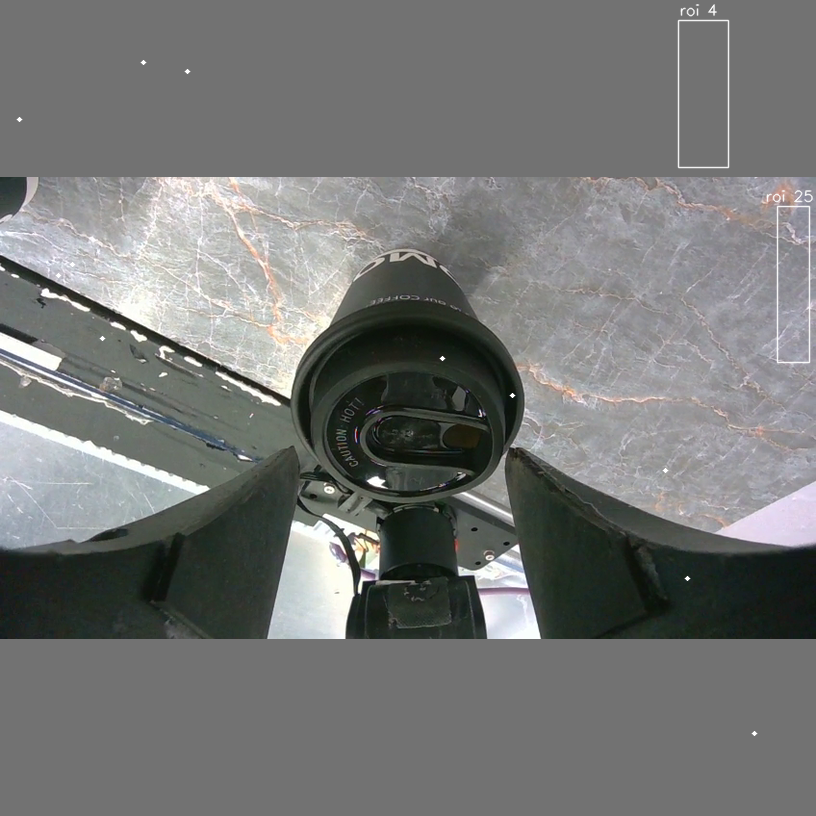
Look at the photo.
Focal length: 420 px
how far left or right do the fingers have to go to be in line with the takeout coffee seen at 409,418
right 0.3 cm
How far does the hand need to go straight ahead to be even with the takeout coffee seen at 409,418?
1.0 cm
